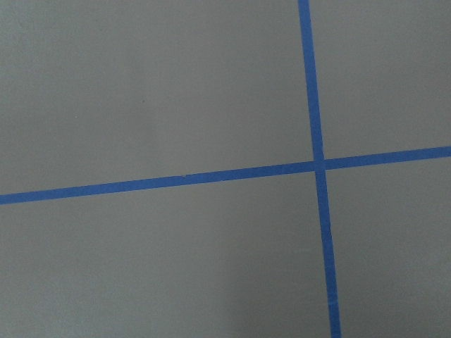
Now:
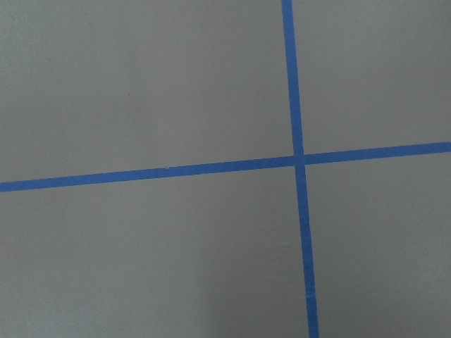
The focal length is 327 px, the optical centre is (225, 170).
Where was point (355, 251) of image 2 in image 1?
[378, 257]
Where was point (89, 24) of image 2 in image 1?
[101, 30]
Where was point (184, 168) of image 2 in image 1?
[202, 176]
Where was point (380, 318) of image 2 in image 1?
[404, 324]
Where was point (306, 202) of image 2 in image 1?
[327, 208]
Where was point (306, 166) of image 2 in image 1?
[327, 171]
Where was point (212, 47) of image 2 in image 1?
[227, 51]
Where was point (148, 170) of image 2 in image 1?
[164, 178]
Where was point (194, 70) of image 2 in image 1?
[209, 75]
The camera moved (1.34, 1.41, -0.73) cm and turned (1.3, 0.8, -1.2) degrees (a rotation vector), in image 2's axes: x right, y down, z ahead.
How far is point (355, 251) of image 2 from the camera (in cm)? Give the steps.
Match in image 1: (378, 257)
Lens distortion: small
With the camera's turn undone = (378, 257) rotated by (-1.3, -0.8, 1.2) degrees = (372, 268)
Disparity in x = 372 − 355 = 17 px
Pixels from centre = 372 − 225 = 147 px
Depth = (focal length × move right − pixels from centre × move ahead) ÷ disparity = (327 × 1.34 − 147 × (-0.73)) ÷ 17 = (438.18 − (-107.31)) ÷ 17 = 545.49 ÷ 17 = 32.1 cm
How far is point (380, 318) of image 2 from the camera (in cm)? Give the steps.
Match in image 1: (404, 324)
Lens distortion: small
With the camera's turn undone = (404, 324) rotated by (-1.3, -0.8, 1.2) degrees = (397, 336)
Disparity in y = 336 − 318 = 18 px
Pixels from centre = 336 − 170 = 166 px
Depth = (focal length × move down − pixels from centre × move ahead) ÷ disparity = (327 × 1.41 − 166 × (-0.73)) ÷ 18 = (461.07 − (-121.18)) ÷ 18 = 582.25 ÷ 18 = 32.3 cm
